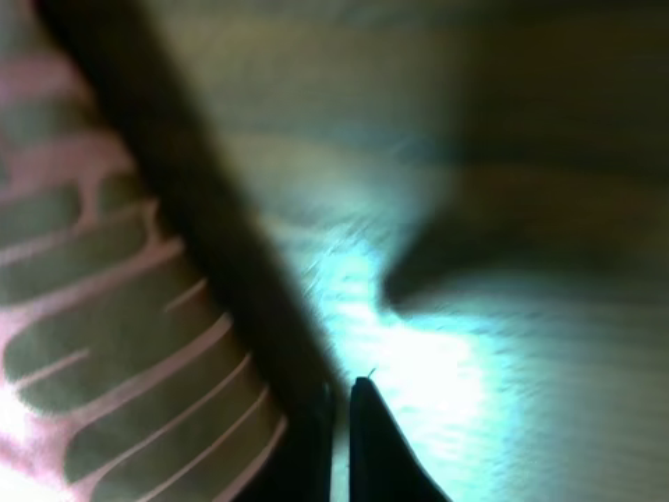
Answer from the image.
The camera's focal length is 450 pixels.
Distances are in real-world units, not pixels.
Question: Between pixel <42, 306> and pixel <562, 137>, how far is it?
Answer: around 10.6 cm

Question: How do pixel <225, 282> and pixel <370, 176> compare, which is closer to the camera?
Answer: pixel <370, 176>

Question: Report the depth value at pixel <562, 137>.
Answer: around 8.0 cm

